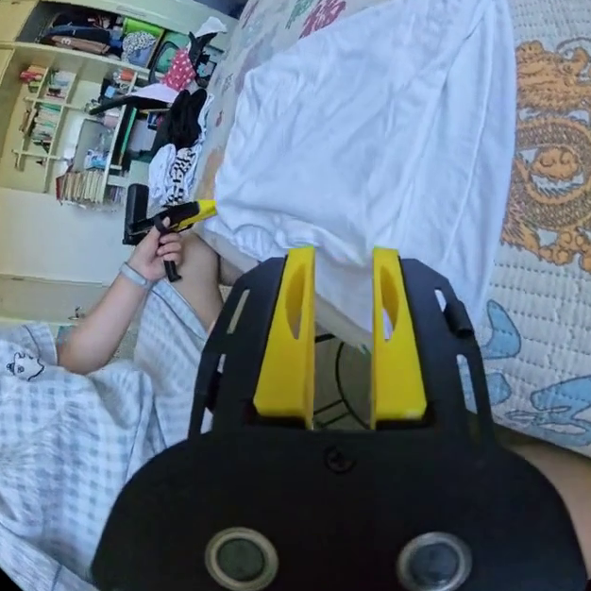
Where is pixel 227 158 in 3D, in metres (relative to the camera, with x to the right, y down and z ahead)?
(-0.150, -0.277, 0.500)

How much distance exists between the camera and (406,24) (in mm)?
162

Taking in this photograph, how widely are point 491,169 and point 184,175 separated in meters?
0.814

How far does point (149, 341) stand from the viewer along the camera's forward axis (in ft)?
1.473

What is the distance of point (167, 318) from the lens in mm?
485

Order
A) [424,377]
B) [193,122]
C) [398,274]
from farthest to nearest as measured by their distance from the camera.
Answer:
[193,122] > [398,274] > [424,377]

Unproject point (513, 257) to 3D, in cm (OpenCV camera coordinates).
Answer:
(13.2, -2.0, 12.5)

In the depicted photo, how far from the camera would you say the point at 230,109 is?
0.548 metres

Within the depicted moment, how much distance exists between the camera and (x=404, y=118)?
0.179 metres

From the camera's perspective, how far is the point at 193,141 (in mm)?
712

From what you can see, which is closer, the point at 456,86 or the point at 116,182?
the point at 456,86

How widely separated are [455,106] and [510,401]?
0.727 feet

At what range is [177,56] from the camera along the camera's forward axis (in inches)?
37.69

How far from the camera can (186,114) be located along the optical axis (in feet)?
2.180

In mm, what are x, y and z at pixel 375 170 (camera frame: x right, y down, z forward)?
(67, -108, 205)

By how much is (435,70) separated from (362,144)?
0.099 m

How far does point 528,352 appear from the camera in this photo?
119 mm

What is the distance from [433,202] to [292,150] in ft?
0.718

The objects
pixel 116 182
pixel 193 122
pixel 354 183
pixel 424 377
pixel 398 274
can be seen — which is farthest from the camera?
pixel 116 182

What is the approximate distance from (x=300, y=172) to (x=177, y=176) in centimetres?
59.9

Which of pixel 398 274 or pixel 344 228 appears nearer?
pixel 398 274

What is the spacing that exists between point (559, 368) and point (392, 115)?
0.779 ft

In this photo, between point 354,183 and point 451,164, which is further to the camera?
point 354,183
